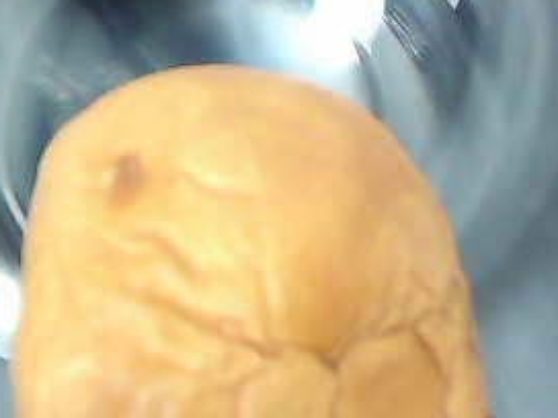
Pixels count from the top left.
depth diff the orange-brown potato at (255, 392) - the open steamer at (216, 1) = -306 mm.
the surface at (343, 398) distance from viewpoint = 91 mm.
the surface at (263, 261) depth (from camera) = 93 mm.
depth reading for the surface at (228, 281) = 93 mm.
